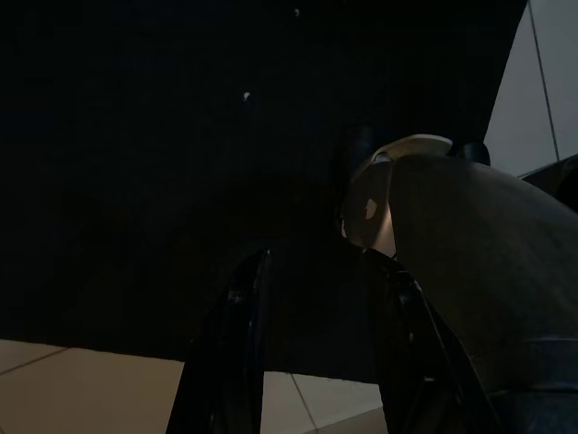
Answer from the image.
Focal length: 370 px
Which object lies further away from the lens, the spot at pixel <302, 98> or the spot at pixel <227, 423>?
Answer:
The spot at pixel <302, 98>
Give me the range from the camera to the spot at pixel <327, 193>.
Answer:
58.8 cm
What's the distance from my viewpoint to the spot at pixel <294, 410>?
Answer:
78.4 cm
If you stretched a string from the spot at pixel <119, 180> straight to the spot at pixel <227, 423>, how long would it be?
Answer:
55.8 cm
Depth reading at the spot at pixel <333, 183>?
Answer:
58.1 cm
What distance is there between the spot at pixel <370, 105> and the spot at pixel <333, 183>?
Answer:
13.5 cm
